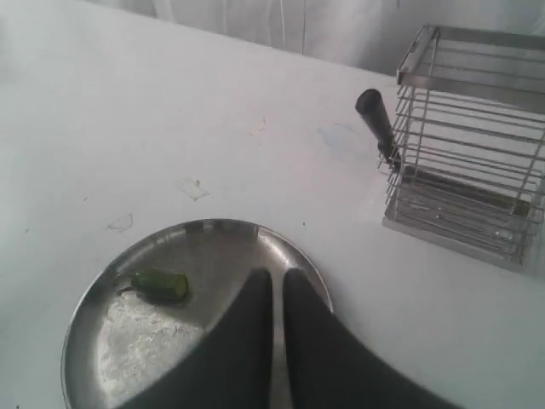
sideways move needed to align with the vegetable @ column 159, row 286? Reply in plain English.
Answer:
It comes to 118mm to the left.
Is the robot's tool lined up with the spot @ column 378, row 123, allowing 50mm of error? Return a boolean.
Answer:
False
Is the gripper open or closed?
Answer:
Nearly closed, with a narrow gap
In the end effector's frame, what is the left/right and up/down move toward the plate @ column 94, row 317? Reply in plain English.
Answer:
The offset is 179mm to the left and 204mm down.
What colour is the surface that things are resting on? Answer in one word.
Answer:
White
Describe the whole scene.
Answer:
A round metal plate with a green pepper-like vegetable on it sits on a white surface. A silver wire rack stands at the upper right, with a dark-handled object sticking out of its side. Blurry dark gripper fingers reach in from the bottom of the view, over part of the plate.
